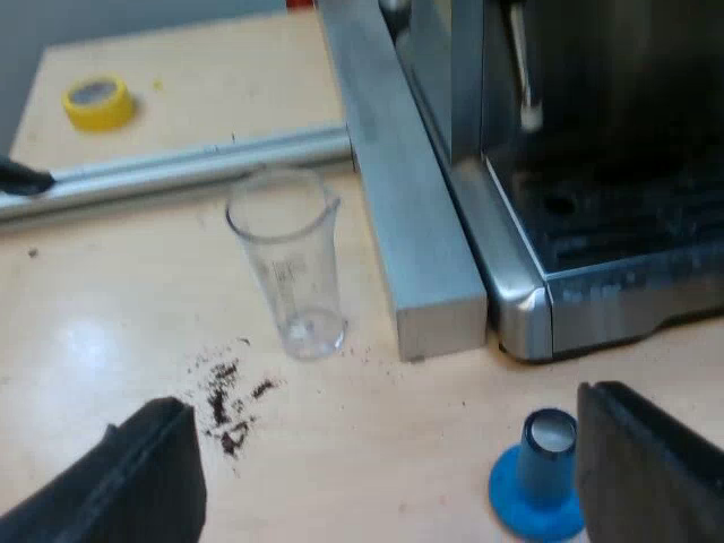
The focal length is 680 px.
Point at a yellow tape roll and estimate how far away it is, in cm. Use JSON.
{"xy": [100, 103], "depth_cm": 59.0}
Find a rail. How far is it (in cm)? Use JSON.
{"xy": [170, 170], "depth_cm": 50.6}
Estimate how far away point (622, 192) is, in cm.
40.7
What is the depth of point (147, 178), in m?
0.50
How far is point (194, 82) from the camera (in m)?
0.64
